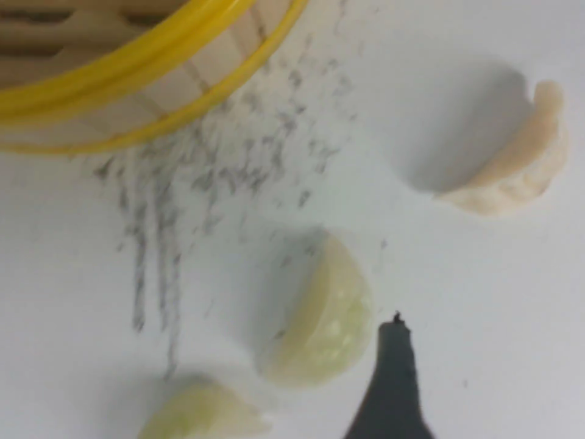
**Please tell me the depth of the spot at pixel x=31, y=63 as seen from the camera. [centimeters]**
It's 20.9 centimeters away.

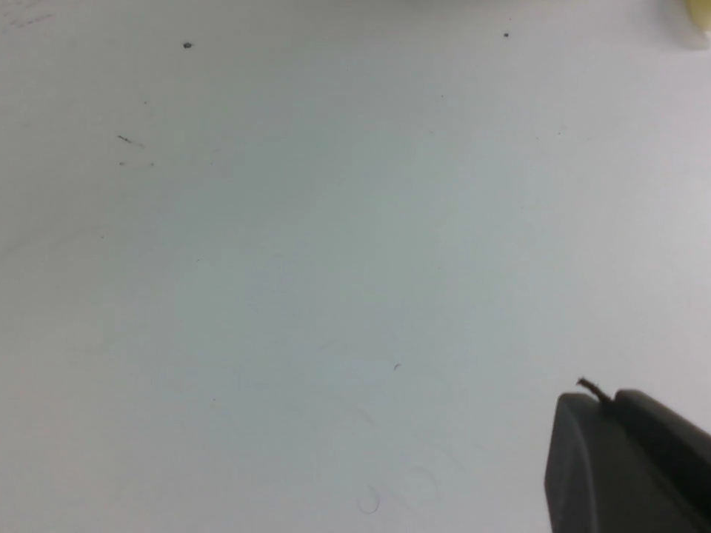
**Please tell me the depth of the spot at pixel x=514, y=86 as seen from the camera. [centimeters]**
It's 38.1 centimeters away.

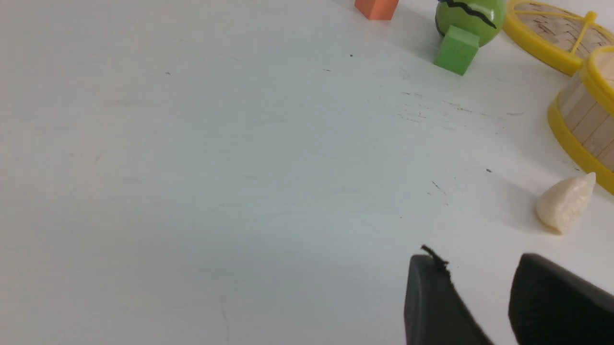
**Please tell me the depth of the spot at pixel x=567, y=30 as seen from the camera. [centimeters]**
It's 59.1 centimeters away.

